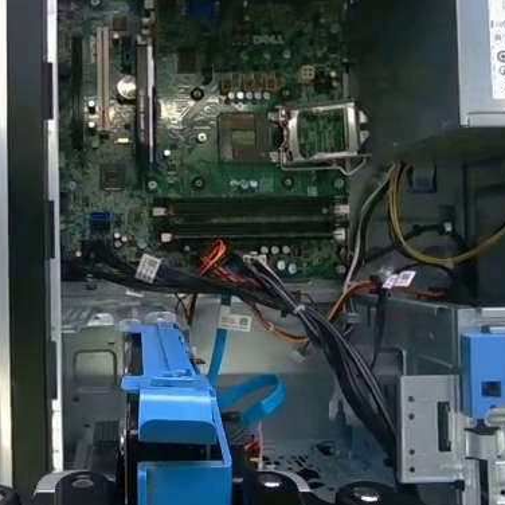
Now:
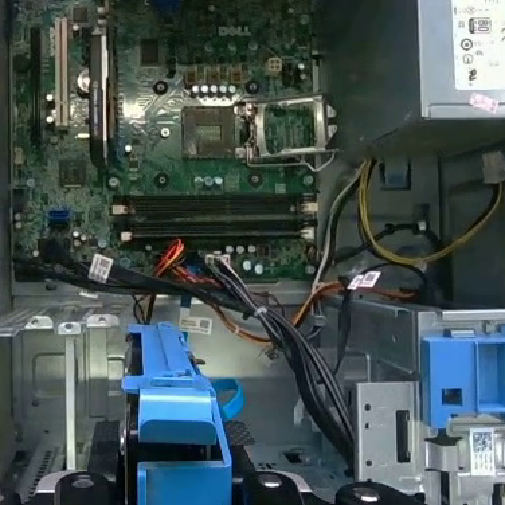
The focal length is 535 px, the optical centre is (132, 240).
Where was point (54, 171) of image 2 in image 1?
[95, 174]
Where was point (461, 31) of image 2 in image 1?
[497, 44]
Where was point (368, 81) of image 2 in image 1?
[403, 89]
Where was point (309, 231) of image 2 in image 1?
[342, 232]
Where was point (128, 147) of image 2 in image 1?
[167, 151]
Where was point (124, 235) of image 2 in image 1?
[164, 236]
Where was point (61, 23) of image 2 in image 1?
[102, 32]
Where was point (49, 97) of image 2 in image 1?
[90, 103]
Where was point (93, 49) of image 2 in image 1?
[138, 58]
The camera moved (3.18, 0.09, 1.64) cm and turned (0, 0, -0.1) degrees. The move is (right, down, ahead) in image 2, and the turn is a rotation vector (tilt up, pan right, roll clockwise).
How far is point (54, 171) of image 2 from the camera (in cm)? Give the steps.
In image 1: (95, 174)
Lens distortion: small
With the camera's turn undone = (95, 174) rotated by (0, 0, 0.1) degrees = (95, 174)
Parallax in x = 95 - 54 = 41 px
Pixels from centre = 95 - 132 = -37 px
Depth = (focal length * move right - pixels from centre * move ahead) / parallax = (535 * 3.18 - (-37) * 1.64) / 41 = (1701.3 - (-60.68)) / 41 = 1761.98 / 41 = 43.0 cm
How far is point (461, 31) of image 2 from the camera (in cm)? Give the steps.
In image 1: (497, 44)
Lens distortion: too large to triangulate
Estimated depth: about 29.2 cm
